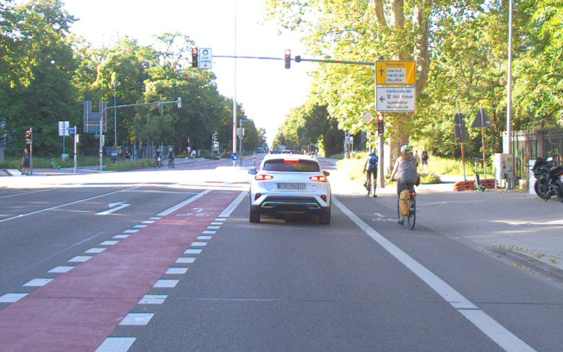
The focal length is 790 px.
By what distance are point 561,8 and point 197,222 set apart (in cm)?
1137

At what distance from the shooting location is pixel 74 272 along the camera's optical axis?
10062 mm

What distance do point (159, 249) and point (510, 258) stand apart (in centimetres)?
543

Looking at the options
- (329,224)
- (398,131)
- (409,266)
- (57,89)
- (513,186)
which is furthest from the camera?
(57,89)

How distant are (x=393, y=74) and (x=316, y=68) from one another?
7085mm

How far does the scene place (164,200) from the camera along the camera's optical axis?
24.8m

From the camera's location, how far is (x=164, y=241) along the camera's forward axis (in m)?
13.5

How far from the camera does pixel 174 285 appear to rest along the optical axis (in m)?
9.16

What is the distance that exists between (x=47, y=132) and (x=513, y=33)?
50419mm

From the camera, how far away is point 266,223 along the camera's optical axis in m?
17.4

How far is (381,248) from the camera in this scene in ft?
43.0

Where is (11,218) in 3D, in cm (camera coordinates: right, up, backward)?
(-606, -91, -1788)

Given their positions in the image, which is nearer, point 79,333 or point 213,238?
point 79,333

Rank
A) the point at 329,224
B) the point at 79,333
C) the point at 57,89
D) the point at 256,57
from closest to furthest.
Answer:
1. the point at 79,333
2. the point at 329,224
3. the point at 256,57
4. the point at 57,89

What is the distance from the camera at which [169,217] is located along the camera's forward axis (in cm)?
1828

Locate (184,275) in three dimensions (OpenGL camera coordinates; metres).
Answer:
(-1.22, -1.17, -9.89)

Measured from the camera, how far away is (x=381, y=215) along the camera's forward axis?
20.5 metres

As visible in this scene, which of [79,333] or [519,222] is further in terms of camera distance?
[519,222]

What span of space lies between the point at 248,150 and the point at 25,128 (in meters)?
25.0

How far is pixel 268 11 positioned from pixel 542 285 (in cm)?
2686

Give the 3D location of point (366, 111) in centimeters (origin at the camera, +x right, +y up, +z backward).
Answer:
(379, 273, -3482)

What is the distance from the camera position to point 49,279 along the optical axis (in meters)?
9.49

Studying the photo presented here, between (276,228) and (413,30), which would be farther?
(413,30)
